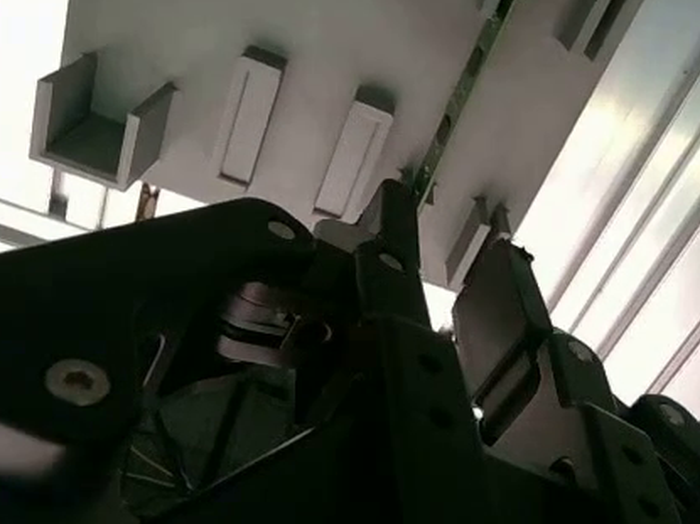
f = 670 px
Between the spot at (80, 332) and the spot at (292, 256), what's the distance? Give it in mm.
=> approx. 39 millimetres
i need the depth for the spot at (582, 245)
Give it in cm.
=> approx. 31.2 centimetres
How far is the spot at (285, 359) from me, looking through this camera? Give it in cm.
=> approx. 11.5 centimetres
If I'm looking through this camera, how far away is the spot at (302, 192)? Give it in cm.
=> approx. 30.1 centimetres
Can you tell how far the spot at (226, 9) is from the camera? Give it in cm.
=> approx. 26.6 centimetres
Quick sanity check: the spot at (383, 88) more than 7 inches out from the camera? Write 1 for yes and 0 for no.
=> 1
